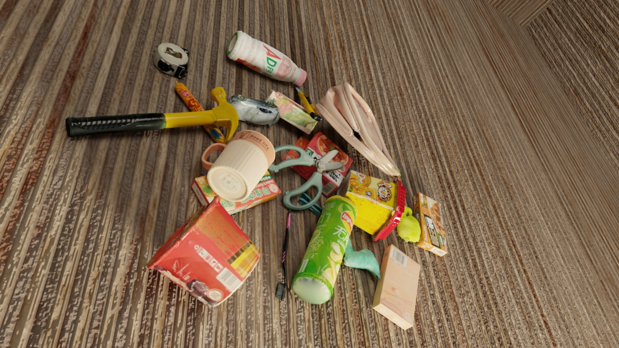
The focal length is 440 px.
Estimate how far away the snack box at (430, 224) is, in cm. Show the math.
Edge pixels: (424, 194), (432, 252)
Physical span across the line of sight ≈ 14.4 cm
Span in the image = √((432 - 424)² + (252 - 194)²) = 59 px
Distance from the camera = focal length × physical span / span in the image = 440 × 14.4 / 59 = 107.4 cm
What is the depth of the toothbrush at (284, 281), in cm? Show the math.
Edge pixels: (290, 212), (277, 298)
Physical span across the line of sight ≈ 15.8 cm
Span in the image = √((290 - 277)² + (298 - 212)²) = 87 px
Distance from the camera = focal length × physical span / span in the image = 440 × 15.8 / 87 = 79.9 cm
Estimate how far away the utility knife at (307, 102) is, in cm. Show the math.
Edge pixels: (296, 86), (317, 121)
Physical span across the line of sight ≈ 9.4 cm
Span in the image = √((317 - 296)² + (121 - 86)²) = 41 px
Distance from the camera = focal length × physical span / span in the image = 440 × 9.4 / 41 = 100.9 cm
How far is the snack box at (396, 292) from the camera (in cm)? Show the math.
Edge pixels: (390, 245), (406, 329)
Physical span across the line of sight ≈ 17.3 cm
Span in the image = √((406 - 390)² + (329 - 245)²) = 86 px
Distance from the camera = focal length × physical span / span in the image = 440 × 17.3 / 86 = 88.5 cm
